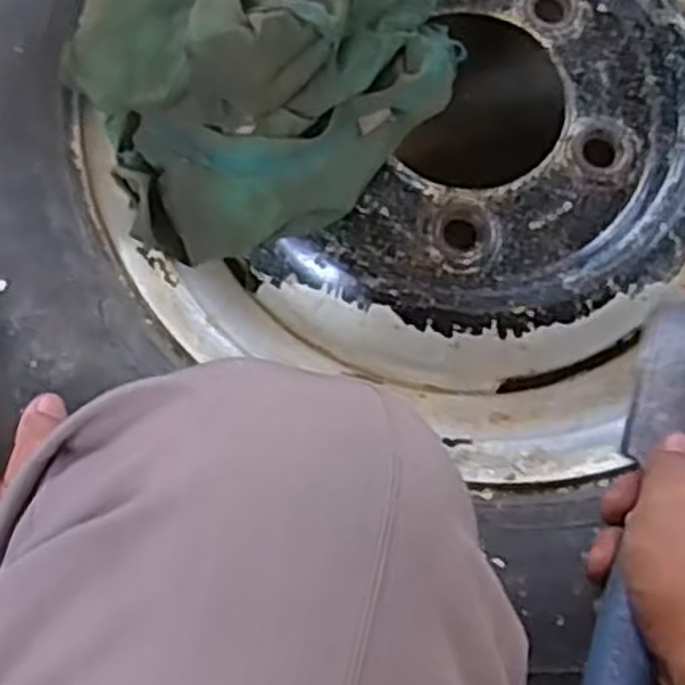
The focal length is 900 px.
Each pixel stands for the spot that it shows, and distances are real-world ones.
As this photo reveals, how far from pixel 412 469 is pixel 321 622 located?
0.05 metres

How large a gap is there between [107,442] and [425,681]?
10.8 cm

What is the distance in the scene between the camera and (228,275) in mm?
532

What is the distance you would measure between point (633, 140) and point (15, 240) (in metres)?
0.35

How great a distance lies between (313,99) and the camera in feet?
1.49

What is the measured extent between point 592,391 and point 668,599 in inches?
7.08

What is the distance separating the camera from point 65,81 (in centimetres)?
48.0

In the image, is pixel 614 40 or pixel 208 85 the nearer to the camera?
pixel 208 85

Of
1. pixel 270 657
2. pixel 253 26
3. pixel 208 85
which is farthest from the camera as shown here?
pixel 208 85

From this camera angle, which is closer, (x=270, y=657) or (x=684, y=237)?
(x=270, y=657)

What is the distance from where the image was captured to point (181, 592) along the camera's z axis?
22.4 cm

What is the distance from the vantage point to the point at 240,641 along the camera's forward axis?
222 millimetres

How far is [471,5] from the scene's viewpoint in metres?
0.54

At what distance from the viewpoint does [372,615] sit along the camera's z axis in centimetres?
22.8

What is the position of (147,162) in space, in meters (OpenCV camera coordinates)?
(-0.105, -0.096, 0.470)

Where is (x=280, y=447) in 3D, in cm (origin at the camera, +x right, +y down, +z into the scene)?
(-1.6, 2.7, 23.6)

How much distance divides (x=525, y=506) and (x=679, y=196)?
198 millimetres

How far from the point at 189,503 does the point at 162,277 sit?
27.2 cm

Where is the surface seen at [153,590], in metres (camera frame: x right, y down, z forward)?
(-0.047, 0.061, 0.225)

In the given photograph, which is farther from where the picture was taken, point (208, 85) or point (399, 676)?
point (208, 85)

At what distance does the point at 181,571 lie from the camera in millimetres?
225

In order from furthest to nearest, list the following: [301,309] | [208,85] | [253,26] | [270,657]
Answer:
[301,309] > [208,85] > [253,26] > [270,657]

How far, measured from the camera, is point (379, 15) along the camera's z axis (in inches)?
18.54
